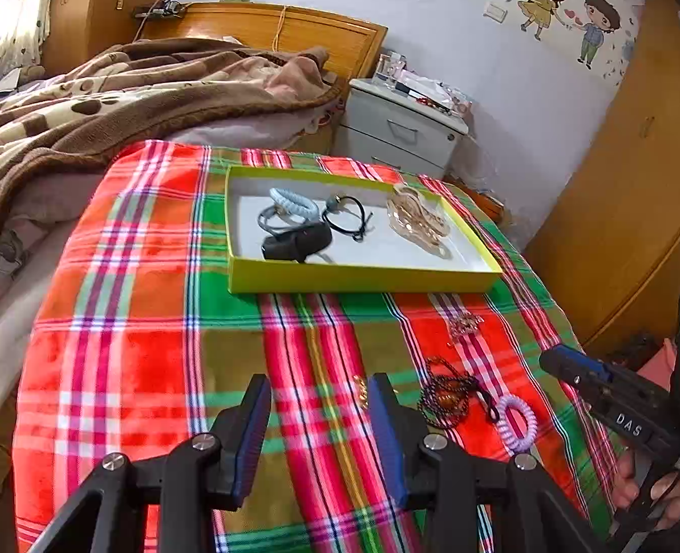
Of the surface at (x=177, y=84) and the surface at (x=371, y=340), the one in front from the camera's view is the surface at (x=371, y=340).
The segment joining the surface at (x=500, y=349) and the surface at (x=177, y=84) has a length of one thousand thirty-seven millimetres.
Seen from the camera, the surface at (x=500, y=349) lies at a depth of two hundred sixty-nine millimetres.
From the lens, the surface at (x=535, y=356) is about two hundred eighty-two millimetres away.
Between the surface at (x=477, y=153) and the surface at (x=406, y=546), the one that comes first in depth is the surface at (x=406, y=546).
